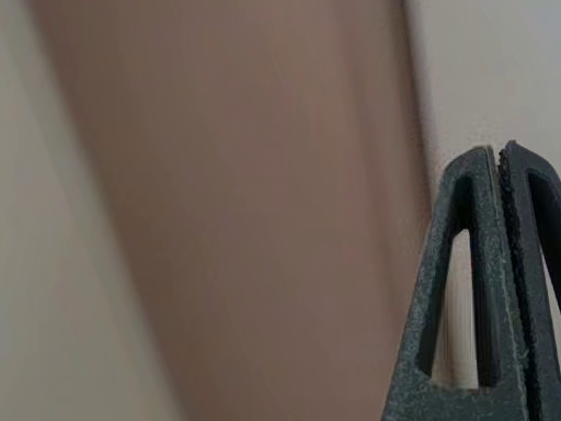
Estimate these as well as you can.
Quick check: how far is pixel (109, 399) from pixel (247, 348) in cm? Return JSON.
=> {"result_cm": 20.6}
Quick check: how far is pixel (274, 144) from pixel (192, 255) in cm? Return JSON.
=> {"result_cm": 15.1}
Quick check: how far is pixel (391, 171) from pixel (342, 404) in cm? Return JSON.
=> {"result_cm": 30.0}
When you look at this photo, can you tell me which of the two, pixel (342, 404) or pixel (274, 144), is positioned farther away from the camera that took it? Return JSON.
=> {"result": "pixel (342, 404)"}
